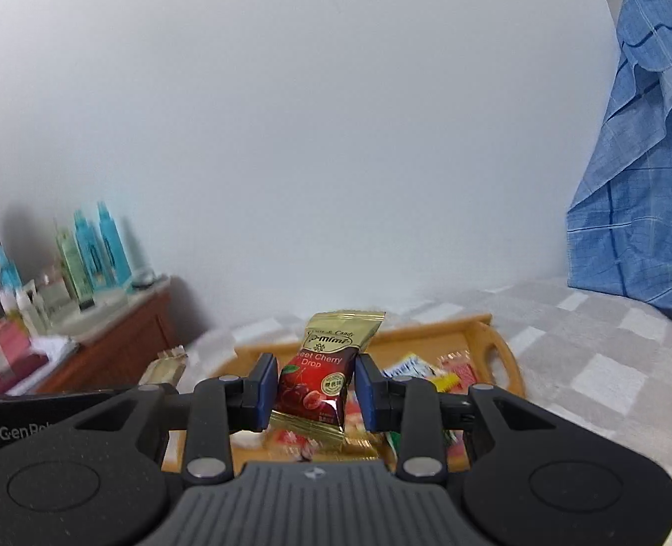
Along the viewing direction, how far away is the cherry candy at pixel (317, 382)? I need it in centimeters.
I'd say 13 centimeters.
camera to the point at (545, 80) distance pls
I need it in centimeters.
Depth: 53 centimeters.
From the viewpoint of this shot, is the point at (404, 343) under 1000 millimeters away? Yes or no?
yes
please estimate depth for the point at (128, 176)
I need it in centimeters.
Close to 69 centimeters.
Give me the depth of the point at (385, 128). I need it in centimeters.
Roughly 61 centimeters.
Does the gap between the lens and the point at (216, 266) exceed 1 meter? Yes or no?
no
